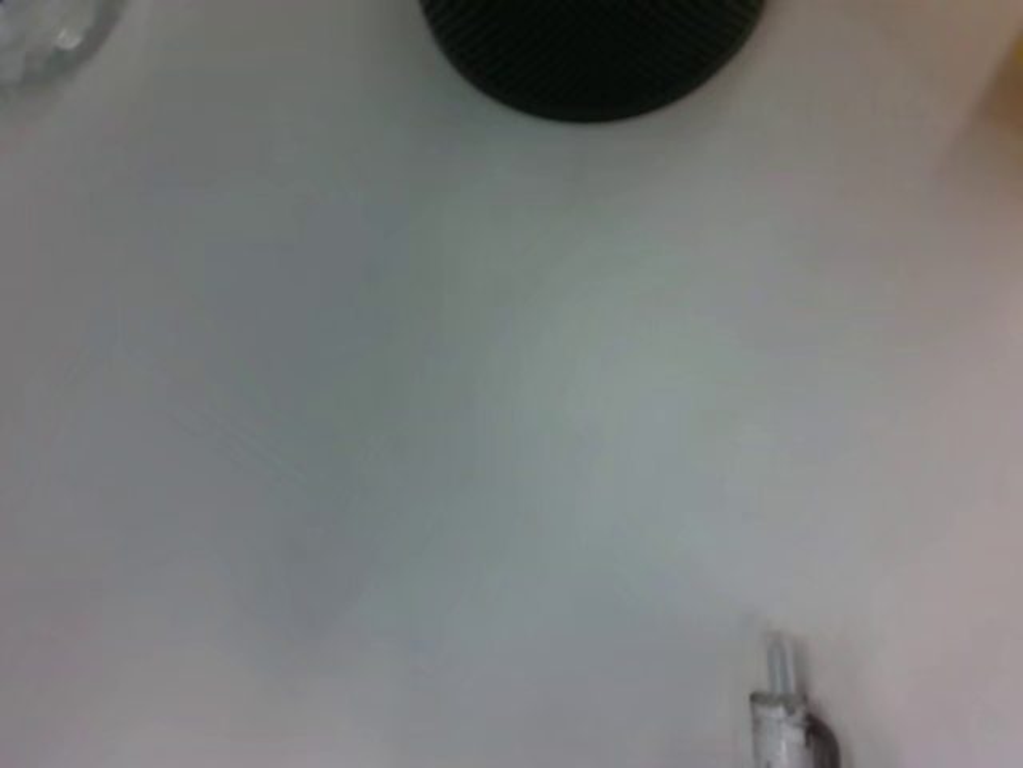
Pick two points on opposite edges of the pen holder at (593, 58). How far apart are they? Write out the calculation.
Physical size ≈ 6.1 cm
Opposite edges: (449, 61), (728, 61)
Size in the image = 728 − 449 = 279 px
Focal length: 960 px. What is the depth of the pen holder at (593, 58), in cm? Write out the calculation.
Depth = focal length × physical size ÷ size in the image = 960 × 6.1 ÷ 279 = 21.0 cm
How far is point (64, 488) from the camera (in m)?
0.21
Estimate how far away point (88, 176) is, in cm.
22.3
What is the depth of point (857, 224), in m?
0.21
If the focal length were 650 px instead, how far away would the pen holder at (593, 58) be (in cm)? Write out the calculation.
Depth = focal length × physical size ÷ size in the image = 650 × 6.1 ÷ 279 = 14.2 cm
